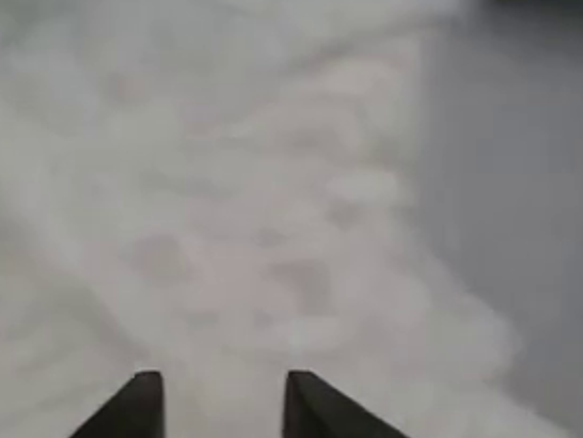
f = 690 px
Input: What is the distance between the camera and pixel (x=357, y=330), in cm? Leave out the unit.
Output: 25.1
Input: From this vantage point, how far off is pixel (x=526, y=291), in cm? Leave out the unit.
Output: 27.6
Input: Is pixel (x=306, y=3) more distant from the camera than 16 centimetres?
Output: Yes
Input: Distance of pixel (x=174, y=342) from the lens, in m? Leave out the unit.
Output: 0.230
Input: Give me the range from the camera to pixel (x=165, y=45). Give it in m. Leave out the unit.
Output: 0.237
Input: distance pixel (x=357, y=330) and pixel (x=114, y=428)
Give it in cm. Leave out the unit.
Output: 17.9
